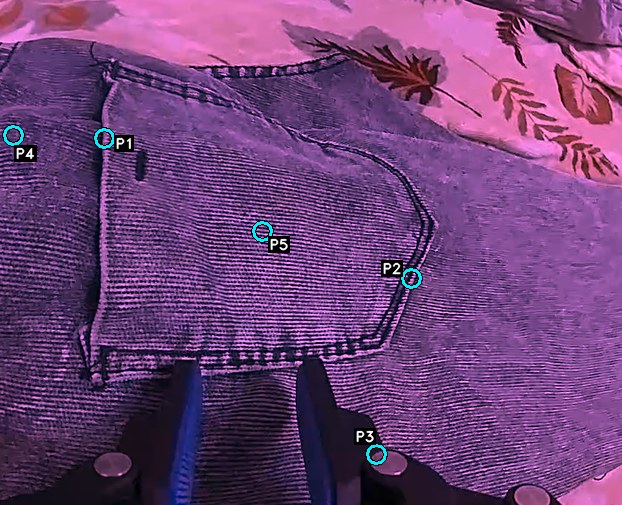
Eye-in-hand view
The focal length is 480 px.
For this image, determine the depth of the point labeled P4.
~12.3 cm
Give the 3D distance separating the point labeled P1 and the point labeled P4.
~3.0 cm
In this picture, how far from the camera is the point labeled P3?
~8.0 cm
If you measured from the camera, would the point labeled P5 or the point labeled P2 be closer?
the point labeled P5
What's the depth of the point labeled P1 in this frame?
~13.5 cm
